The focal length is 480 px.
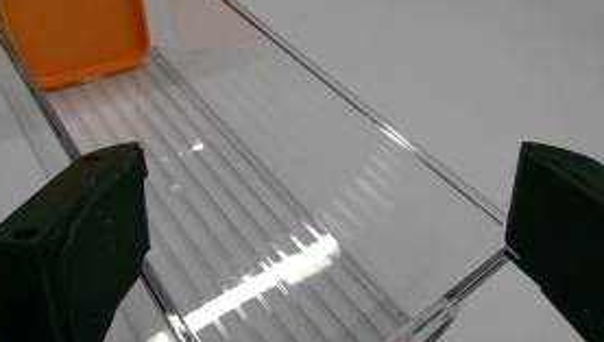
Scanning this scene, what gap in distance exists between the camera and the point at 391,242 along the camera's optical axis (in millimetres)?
226

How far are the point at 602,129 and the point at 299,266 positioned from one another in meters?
0.249

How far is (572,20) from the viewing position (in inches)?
17.77

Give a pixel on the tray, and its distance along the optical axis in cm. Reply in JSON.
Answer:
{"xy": [273, 236], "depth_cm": 21.7}

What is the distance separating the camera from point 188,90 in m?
0.285

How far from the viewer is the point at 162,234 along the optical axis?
0.681 ft

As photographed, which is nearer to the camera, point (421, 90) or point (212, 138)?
point (212, 138)

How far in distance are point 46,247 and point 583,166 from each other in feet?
0.297

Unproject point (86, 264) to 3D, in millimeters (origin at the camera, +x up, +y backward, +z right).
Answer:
(-15, -74, -34)

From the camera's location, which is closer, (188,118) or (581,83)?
(188,118)

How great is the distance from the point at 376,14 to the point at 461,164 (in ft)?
0.590

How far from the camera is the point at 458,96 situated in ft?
1.071

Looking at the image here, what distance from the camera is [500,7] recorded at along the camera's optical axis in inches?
17.61

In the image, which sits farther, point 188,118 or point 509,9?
point 509,9

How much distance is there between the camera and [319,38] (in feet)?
1.162

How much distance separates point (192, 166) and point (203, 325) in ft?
0.287

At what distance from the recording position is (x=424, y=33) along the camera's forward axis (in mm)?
385

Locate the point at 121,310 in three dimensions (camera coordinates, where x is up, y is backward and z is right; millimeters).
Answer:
(-53, -179, -69)
